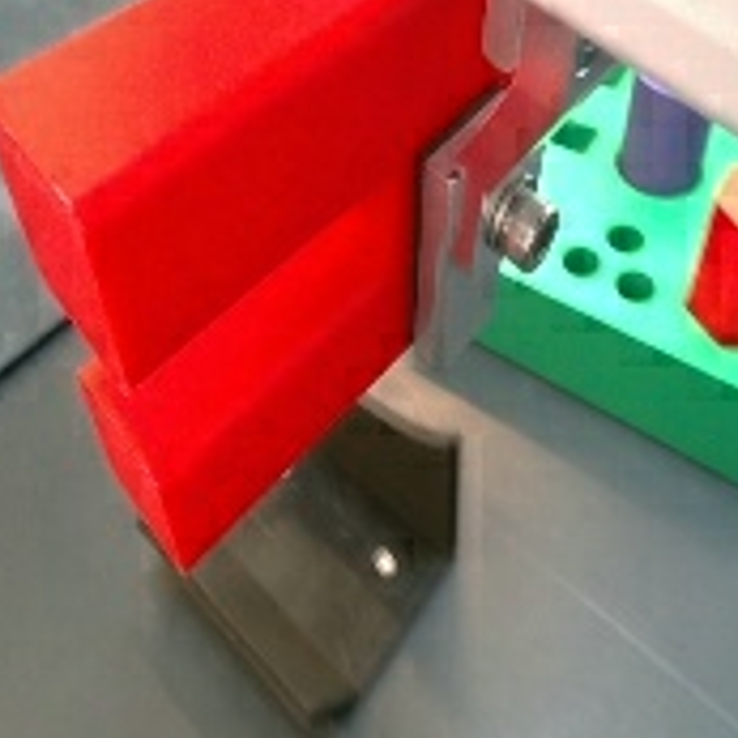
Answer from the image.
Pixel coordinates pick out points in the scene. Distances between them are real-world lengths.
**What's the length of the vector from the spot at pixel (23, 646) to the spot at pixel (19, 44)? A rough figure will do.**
~312 millimeters

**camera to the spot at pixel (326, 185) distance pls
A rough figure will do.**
104 millimeters from the camera.

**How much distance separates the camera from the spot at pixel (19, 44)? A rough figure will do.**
That's 464 millimeters.

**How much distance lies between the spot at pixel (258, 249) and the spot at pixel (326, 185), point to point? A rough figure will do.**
14 millimeters

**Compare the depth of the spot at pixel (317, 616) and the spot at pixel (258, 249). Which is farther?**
The spot at pixel (317, 616), by depth.

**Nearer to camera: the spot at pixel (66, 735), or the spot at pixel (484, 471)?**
Should be the spot at pixel (66, 735).

